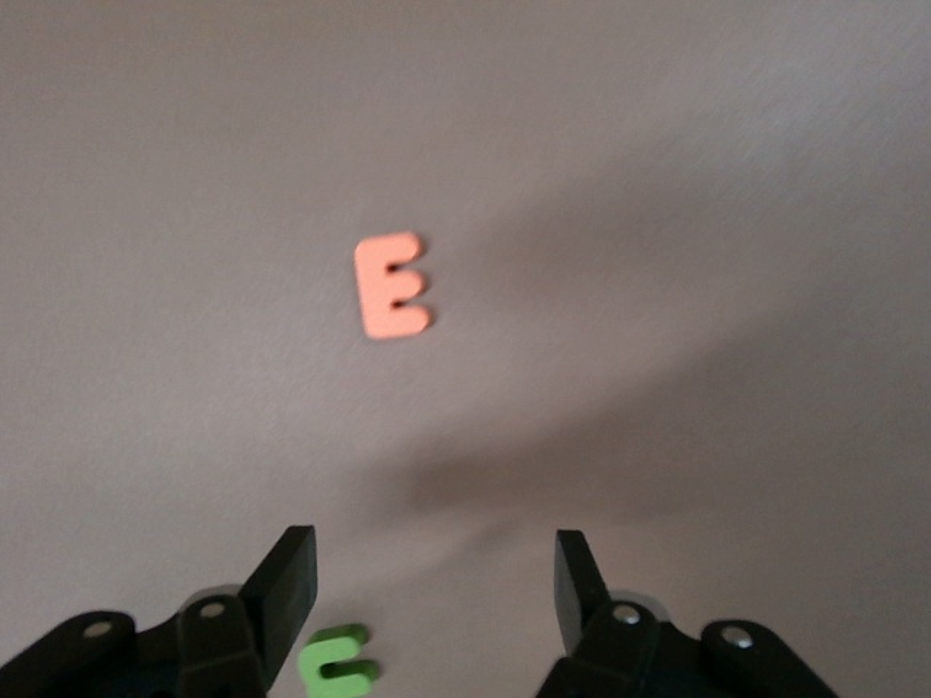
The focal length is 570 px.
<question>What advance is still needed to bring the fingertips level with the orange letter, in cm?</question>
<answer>2.5 cm</answer>
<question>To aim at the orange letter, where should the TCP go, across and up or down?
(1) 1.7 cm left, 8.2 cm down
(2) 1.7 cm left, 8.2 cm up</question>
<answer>2</answer>
